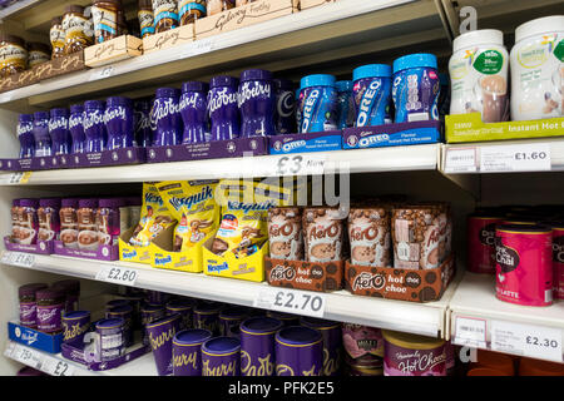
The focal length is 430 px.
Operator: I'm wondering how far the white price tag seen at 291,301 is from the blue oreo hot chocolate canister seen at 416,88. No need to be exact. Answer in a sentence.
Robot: It's about 0.39 meters.
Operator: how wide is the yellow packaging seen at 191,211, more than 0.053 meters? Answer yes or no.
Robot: yes
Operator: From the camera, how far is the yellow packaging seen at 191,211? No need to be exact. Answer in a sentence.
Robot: I'd estimate 0.94 meters.
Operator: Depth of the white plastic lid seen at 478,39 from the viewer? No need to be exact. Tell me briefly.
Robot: 0.63 meters.
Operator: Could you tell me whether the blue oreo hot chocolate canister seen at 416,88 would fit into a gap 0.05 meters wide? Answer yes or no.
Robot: no
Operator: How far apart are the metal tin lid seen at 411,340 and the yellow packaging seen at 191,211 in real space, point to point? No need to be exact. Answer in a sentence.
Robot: My estimate is 0.51 meters.
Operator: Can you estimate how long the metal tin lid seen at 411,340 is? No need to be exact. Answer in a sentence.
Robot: I'd guess 0.09 meters.
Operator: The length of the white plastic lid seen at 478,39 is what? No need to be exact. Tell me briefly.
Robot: Around 0.07 meters, longest side.
